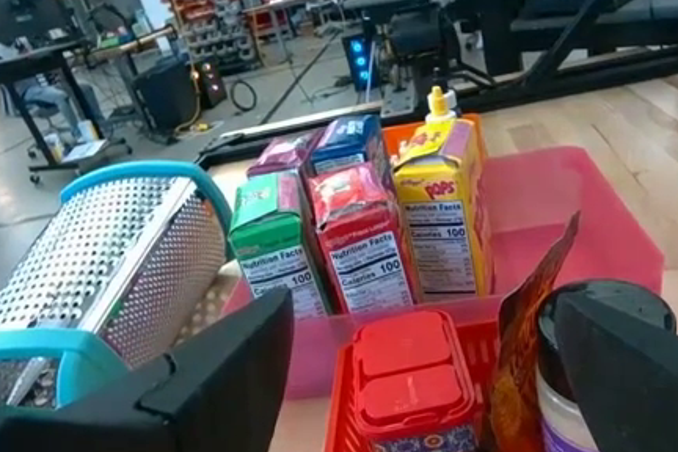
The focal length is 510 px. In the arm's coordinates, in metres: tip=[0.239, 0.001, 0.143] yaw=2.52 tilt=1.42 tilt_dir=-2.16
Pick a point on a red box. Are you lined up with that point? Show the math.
Red box: at (360, 225)
Spot straight below the gripper: below the image
Error right in the image ≈ -0.034 m
Error up in the image ≈ 0.149 m
Image right, in the arm's axes = (cos(yaw), sin(yaw)) = (cos(2.52), sin(2.52)) = (-0.813, 0.582)
Image up, in the arm's axes = (-sin(yaw), cos(yaw)) = (-0.582, -0.813)
Move = error right * image right + error up * image up = -0.034 * (-0.813, 0.582) + 0.149 * (-0.582, -0.813) = (-0.059, -0.141) m
New position = tip + move = (0.239, 0.001) + (-0.059, -0.141) = (0.180, -0.140) m
Length of the move = sqrt((-0.059)^2 + (-0.141)^2) = 0.153 m
Lined up (within 0.02 m)? 0.153 >= 0.02, so no
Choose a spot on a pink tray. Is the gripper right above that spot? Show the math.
Pink tray: at (543, 184)
Spot straight below the gripper: below the image
Error right in the image ≈ 0.097 m
Error up in the image ≈ 0.294 m
Image right, in the arm's axes = (cos(yaw), sin(yaw)) = (cos(2.52), sin(2.52)) = (-0.813, 0.582)
Image up, in the arm's axes = (-sin(yaw), cos(yaw)) = (-0.582, -0.813)
Move = error right * image right + error up * image up = 0.097 * (-0.813, 0.582) + 0.294 * (-0.582, -0.813) = (-0.250, -0.183) m
New position = tip + move = (0.239, 0.001) + (-0.250, -0.183) = (-0.011, -0.182) m
Length of the move = sqrt((-0.250)^2 + (-0.183)^2) = 0.310 m
Lined up (within 0.02 m)? 0.310 >= 0.02, so no
